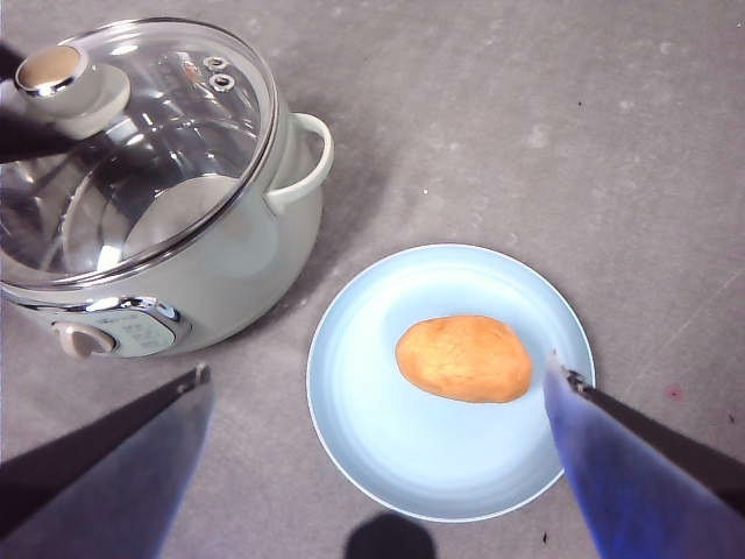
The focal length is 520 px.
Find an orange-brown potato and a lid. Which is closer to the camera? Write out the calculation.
Orange-brown potato: at (467, 358), depth ≈ 33.3 cm
Lid: at (161, 162), depth ≈ 47.1 cm
Compare the depths: 33.3 < 47.1
Closer to the camera: orange-brown potato
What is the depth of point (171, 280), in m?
0.323
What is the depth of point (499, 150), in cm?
47.6
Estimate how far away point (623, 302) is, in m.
0.396
